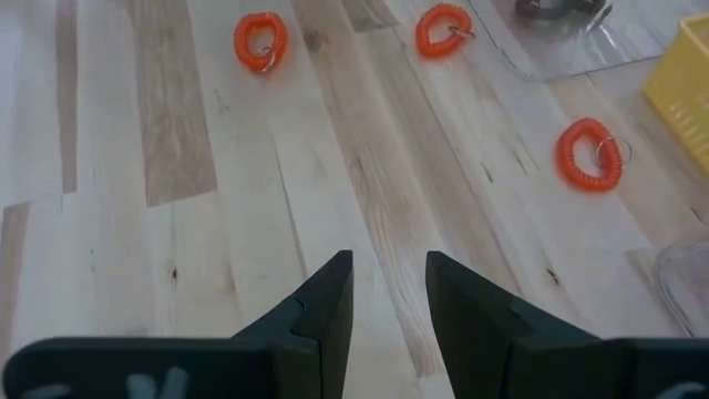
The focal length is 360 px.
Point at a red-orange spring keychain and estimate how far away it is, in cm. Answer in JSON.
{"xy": [261, 61], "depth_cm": 28.0}
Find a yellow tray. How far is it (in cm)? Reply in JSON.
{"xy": [676, 90], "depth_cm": 25.5}
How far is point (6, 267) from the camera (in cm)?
21.5
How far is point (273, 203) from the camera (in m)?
0.238
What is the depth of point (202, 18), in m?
0.306
